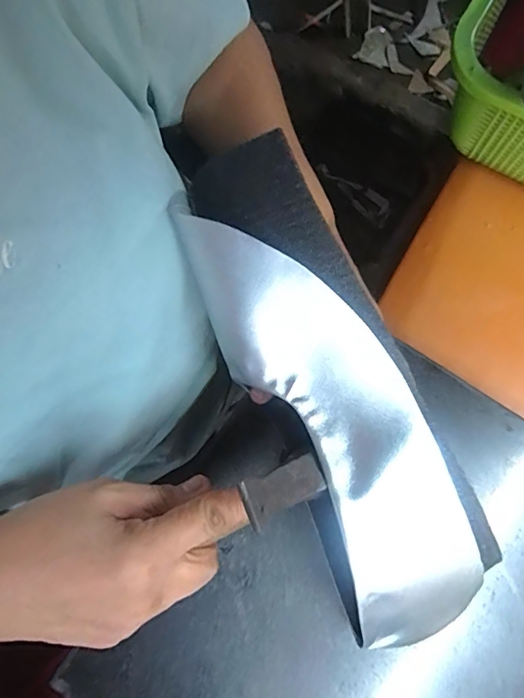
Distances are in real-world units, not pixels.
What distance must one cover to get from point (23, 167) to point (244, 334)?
0.135 meters

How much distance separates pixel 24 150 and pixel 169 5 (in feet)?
0.386

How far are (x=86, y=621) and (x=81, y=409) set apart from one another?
0.374 feet

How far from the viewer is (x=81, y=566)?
22.3cm

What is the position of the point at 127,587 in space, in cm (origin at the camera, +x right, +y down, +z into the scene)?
(-6.2, 11.0, 22.2)

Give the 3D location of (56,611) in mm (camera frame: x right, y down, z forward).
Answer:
(-96, 122, 226)

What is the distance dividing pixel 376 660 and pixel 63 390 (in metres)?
0.258

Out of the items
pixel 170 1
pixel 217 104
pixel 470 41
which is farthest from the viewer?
pixel 217 104

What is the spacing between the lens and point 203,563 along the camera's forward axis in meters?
0.262

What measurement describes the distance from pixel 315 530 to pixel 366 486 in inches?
3.20

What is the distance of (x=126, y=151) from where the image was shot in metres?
0.238

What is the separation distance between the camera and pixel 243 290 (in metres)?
0.261

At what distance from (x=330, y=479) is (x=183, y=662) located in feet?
0.536

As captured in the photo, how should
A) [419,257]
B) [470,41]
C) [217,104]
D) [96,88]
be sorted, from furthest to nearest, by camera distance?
[419,257] > [217,104] > [470,41] > [96,88]

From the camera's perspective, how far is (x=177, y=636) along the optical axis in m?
0.311

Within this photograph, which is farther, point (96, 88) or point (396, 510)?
point (396, 510)

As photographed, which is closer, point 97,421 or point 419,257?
point 97,421

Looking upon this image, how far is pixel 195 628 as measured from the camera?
312 millimetres

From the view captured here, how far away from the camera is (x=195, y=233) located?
0.261 metres

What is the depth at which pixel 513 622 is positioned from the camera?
0.991 ft

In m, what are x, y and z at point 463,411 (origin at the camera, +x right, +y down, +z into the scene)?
(0.143, 0.044, 0.331)

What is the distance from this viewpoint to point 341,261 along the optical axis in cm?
24.2

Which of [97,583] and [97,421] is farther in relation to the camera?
[97,421]
